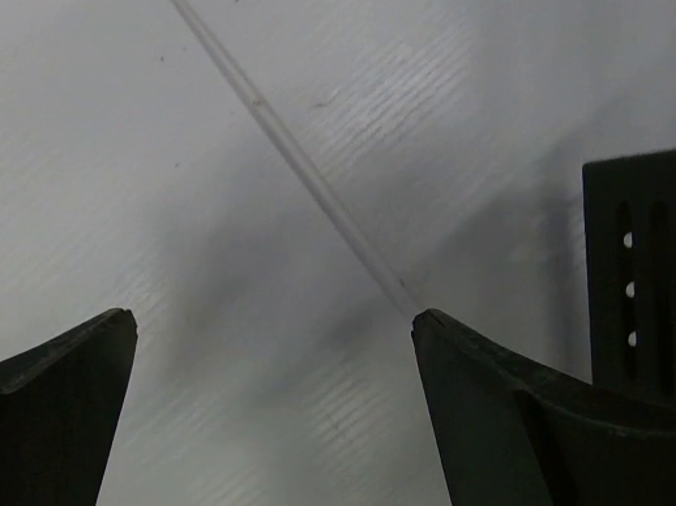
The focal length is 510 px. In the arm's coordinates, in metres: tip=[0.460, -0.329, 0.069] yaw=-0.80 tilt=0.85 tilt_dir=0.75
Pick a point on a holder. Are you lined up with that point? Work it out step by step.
Holder: at (649, 265)
Spot straight below the gripper: (275, 297)
Offset right in the image ≈ 0.099 m
Offset up in the image ≈ 0.015 m
Image right, in the arm's axes = (cos(yaw), sin(yaw)) = (cos(-0.80), sin(-0.80)) = (0.697, -0.717)
Image up, in the arm's axes = (-sin(yaw), cos(yaw)) = (0.717, 0.697)
Move = offset right · image right + offset up · image up = 0.099 · (0.697, -0.717) + 0.015 · (0.717, 0.697) = (0.080, -0.061) m
Goal = tip + move = (0.460, -0.329) + (0.080, -0.061) = (0.540, -0.390) m
Length of the move = √(0.080² + (-0.061)²) = 0.101 m
Lined up (within 0.02 m)? 0.101 ≥ 0.02, so no
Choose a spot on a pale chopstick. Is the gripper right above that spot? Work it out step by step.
Pale chopstick: at (290, 148)
Spot straight below the gripper: (275, 297)
Offset right in the image ≈ 0.006 m
Offset up in the image ≈ 0.055 m
Image right, in the arm's axes = (cos(yaw), sin(yaw)) = (cos(-0.80), sin(-0.80)) = (0.697, -0.717)
Image up, in the arm's axes = (-sin(yaw), cos(yaw)) = (0.717, 0.697)
Move = offset right · image right + offset up · image up = 0.006 · (0.697, -0.717) + 0.055 · (0.717, 0.697) = (0.044, 0.034) m
Goal = tip + move = (0.460, -0.329) + (0.044, 0.034) = (0.504, -0.295) m
Length of the move = √(0.044² + 0.034²) = 0.056 m
Lined up (within 0.02 m)? 0.056 ≥ 0.02, so no
